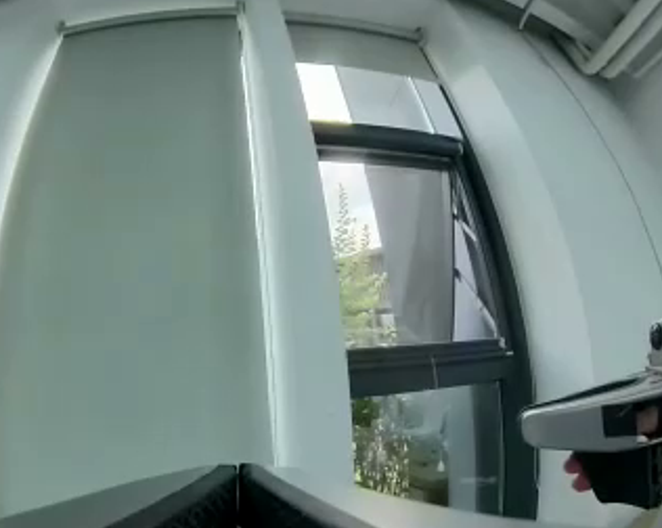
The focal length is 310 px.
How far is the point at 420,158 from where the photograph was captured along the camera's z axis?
1.363 meters

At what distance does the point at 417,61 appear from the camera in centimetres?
149.6

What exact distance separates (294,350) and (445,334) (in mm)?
878

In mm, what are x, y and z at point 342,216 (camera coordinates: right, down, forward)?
(46, -182, 1260)

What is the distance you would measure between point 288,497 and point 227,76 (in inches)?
48.25

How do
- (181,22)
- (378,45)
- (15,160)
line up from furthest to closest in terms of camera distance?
(378,45)
(181,22)
(15,160)

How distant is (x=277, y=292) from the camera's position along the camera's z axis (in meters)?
0.676

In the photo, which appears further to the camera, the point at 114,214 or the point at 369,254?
the point at 369,254

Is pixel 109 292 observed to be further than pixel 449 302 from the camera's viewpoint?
No

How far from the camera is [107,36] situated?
944mm

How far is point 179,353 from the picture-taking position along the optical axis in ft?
2.196

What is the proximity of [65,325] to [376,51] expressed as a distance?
5.500 ft

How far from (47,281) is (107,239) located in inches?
7.99

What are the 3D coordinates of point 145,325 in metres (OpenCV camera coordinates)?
(-0.443, 0.143, 0.663)

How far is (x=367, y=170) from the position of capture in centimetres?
135.5

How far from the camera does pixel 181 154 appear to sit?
2.787 ft

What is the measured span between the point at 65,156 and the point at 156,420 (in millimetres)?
833

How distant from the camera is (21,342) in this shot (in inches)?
21.04

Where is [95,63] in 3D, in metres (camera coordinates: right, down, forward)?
(-0.800, -0.791, 0.883)

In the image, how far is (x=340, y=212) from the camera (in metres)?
1.261

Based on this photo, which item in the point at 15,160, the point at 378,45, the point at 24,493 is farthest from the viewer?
the point at 378,45

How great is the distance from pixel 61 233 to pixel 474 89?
158.2 cm

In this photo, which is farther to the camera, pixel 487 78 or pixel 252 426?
pixel 487 78
